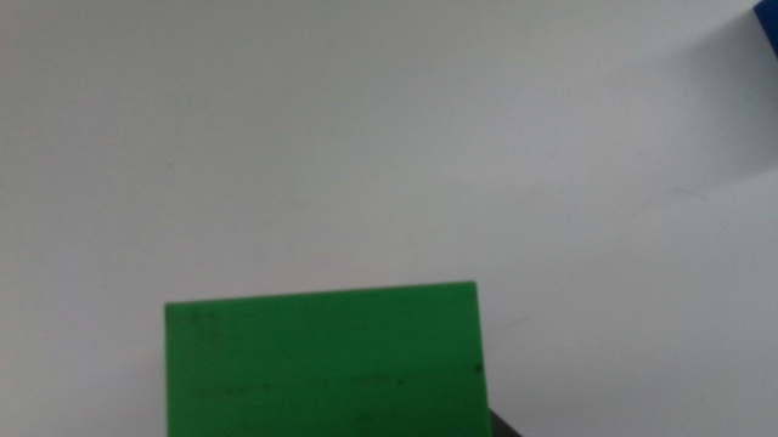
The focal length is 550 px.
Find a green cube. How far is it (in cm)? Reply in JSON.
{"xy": [323, 362], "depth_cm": 8.4}
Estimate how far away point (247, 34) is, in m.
0.175
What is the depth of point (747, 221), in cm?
15.9
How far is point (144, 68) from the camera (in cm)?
17.6
